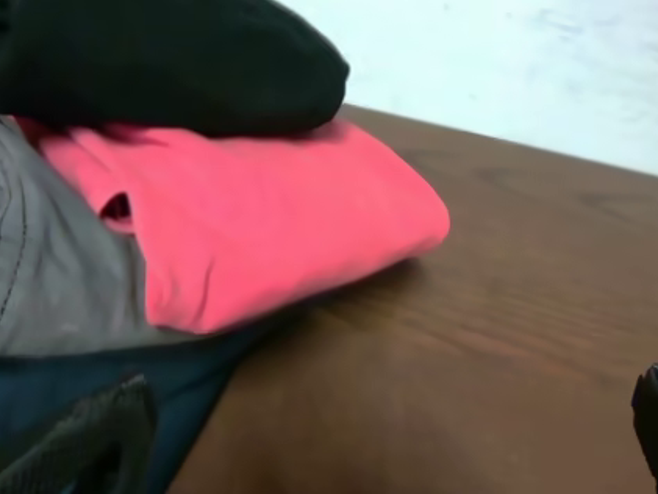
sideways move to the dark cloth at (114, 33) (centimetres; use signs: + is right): -11.9
